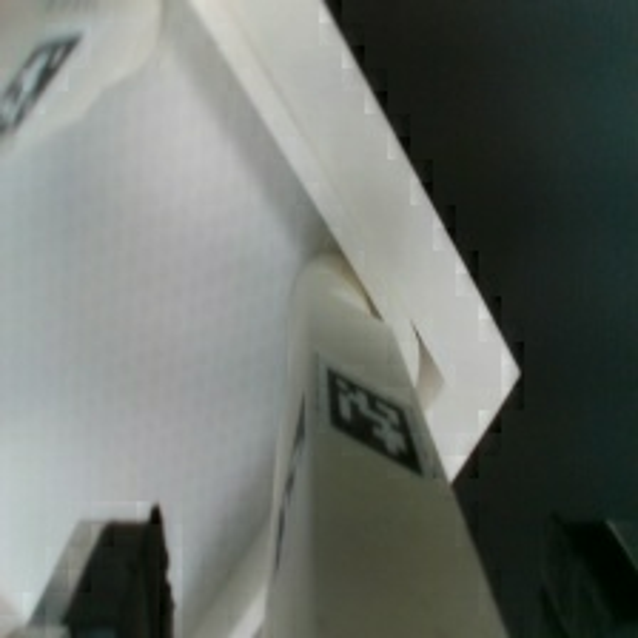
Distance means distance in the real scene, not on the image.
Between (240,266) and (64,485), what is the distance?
0.313 ft

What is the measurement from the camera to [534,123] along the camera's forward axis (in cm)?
18.2

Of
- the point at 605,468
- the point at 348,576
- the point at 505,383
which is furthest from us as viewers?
the point at 605,468

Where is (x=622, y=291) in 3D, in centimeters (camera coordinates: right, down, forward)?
(13.2, -0.6, 19.9)

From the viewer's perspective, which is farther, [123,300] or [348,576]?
[123,300]

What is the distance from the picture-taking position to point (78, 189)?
0.17 metres

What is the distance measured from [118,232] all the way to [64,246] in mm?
21

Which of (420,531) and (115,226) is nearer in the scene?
(420,531)

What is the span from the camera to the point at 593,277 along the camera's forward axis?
19.7 centimetres

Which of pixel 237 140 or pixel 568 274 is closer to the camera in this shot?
pixel 237 140

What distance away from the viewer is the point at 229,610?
0.639 ft

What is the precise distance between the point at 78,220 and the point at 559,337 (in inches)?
8.00

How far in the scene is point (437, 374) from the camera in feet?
0.57

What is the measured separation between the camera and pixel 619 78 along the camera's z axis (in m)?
0.18

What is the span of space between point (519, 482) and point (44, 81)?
20.7 centimetres

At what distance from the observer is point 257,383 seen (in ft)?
0.63

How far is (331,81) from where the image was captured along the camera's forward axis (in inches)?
5.72

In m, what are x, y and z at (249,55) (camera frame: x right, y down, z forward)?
(-0.023, -0.046, 0.142)

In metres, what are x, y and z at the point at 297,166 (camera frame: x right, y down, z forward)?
(-0.009, -0.028, 0.150)

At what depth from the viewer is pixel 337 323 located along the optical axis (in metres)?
0.14

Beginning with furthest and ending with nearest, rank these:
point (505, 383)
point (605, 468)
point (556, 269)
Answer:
1. point (605, 468)
2. point (556, 269)
3. point (505, 383)

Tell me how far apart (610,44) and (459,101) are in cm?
6.1

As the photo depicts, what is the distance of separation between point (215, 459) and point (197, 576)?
0.117 ft
